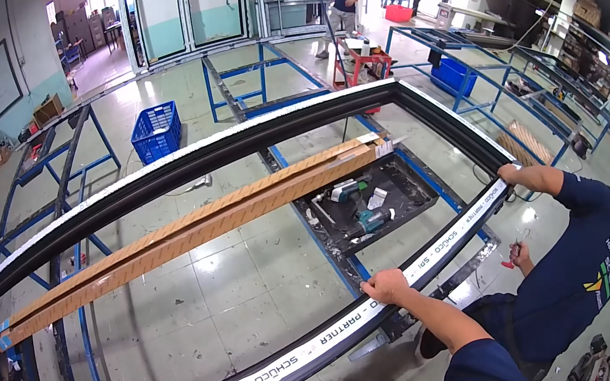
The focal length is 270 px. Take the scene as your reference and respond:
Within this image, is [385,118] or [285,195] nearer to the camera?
[285,195]

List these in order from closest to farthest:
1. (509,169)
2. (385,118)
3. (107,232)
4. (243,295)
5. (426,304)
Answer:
(426,304) → (509,169) → (243,295) → (107,232) → (385,118)

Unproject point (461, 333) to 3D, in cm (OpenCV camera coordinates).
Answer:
(23.6, 22.2, 31.3)

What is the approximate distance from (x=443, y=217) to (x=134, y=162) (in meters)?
2.866

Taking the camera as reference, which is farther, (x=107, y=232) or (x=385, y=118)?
(x=385, y=118)

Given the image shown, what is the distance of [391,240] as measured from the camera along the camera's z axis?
176.9 cm

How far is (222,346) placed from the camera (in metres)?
1.308

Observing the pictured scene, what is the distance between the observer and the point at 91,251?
1599 mm

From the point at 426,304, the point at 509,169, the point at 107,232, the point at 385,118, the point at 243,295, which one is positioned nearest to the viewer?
the point at 426,304

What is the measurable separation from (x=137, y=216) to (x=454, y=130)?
2.373 meters

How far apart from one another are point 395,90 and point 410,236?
1009mm

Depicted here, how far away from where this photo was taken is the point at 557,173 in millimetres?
533

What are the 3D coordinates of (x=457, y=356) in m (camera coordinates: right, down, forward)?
(0.214, 0.242, 0.280)

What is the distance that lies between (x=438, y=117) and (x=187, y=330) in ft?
6.295

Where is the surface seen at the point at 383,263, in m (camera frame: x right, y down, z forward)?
(0.499, 0.469, 1.610)

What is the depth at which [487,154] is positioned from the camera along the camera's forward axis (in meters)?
1.070

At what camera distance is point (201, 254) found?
1.707 m

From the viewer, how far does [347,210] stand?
3.424ft

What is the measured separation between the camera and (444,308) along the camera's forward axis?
0.408 metres

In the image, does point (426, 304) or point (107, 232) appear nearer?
point (426, 304)

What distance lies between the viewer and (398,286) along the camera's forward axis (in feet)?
1.888

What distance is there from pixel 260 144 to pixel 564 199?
1199mm

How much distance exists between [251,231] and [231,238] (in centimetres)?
15.9
